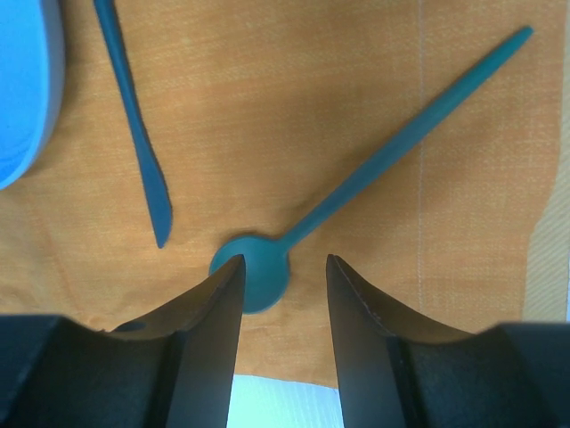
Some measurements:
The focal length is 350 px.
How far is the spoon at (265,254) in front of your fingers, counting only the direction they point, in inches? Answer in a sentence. Looking down the gripper's axis, the fingertips are behind the spoon at (265,254) by 0.8 inches.
